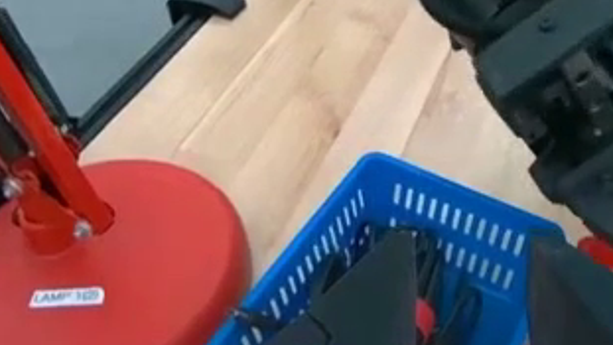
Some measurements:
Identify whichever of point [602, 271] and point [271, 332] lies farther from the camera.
Of point [602, 271] and point [271, 332], the more remote from the camera is point [271, 332].
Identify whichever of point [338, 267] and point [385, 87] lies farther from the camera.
Of point [338, 267] and point [385, 87], the more remote from the camera is point [385, 87].
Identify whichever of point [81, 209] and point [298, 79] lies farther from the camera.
Of point [81, 209] and point [298, 79], the more remote from the camera is point [298, 79].
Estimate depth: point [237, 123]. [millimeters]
The camera sees point [237, 123] at a depth of 448 millimeters.
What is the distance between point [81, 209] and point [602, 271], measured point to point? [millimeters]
The vector from point [81, 209] to point [602, 271] has a length of 265 millimeters.
